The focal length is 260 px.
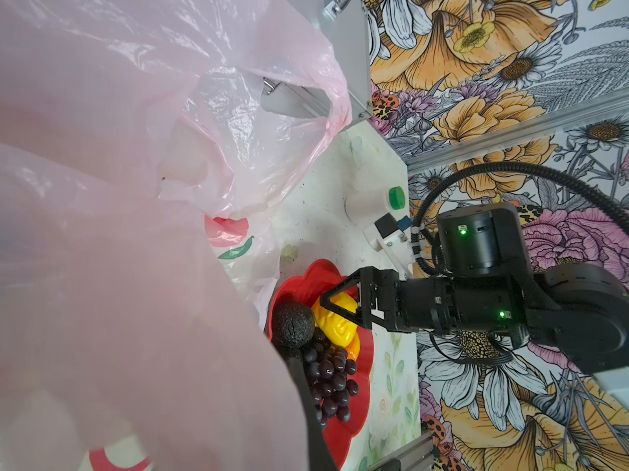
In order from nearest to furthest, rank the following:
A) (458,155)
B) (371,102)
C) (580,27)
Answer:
(371,102) → (580,27) → (458,155)

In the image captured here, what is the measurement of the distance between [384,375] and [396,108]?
0.627 metres

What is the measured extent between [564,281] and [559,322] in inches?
1.35

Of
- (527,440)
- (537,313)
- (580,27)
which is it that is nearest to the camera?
(537,313)

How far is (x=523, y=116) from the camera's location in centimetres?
77.0

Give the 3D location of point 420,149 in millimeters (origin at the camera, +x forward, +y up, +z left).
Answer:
(899, 265, -343)

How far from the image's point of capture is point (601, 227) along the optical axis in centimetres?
68.0

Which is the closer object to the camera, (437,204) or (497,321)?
(497,321)

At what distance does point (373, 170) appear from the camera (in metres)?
0.697

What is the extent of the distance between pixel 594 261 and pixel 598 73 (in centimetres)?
39.6

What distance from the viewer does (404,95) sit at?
696 millimetres

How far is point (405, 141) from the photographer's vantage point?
867mm

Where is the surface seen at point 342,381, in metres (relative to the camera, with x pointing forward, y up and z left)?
(0.342, -0.172, -0.033)

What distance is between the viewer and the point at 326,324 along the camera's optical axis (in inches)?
15.29

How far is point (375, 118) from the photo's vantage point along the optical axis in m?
0.775

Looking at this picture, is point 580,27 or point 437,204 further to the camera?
point 437,204

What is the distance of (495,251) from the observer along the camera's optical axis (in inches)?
10.63

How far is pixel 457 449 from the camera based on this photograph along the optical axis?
714mm

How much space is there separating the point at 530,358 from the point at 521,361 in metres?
0.020

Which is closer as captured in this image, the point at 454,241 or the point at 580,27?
the point at 454,241

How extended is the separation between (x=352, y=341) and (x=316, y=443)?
0.401 m

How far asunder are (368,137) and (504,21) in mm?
314

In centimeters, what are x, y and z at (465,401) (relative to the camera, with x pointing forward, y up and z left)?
(72.4, -39.6, -38.0)
